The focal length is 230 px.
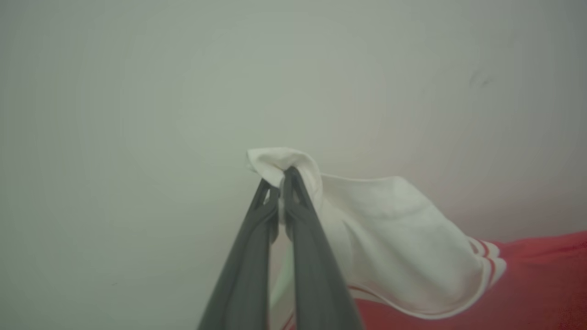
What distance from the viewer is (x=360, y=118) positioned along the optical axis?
7.29 inches

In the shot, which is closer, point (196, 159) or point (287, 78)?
point (287, 78)

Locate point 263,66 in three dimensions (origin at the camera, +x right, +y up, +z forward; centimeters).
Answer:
(-2.2, 6.9, 17.3)

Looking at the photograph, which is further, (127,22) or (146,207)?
(146,207)

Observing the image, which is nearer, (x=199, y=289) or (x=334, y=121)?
(x=334, y=121)

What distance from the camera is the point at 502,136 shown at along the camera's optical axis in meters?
0.188

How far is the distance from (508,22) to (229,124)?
0.230 m

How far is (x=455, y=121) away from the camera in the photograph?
18.5 centimetres

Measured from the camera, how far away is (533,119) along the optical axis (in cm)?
18.3

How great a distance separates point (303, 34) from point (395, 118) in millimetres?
99

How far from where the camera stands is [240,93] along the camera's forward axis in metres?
0.180

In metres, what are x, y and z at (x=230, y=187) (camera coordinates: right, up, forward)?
(-0.057, -0.029, 0.208)

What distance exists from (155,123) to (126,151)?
1.60 inches

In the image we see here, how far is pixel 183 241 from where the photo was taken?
23.0 cm

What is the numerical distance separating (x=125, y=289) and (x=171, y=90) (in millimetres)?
246

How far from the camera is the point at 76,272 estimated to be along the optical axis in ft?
0.819

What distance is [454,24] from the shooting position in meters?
0.162
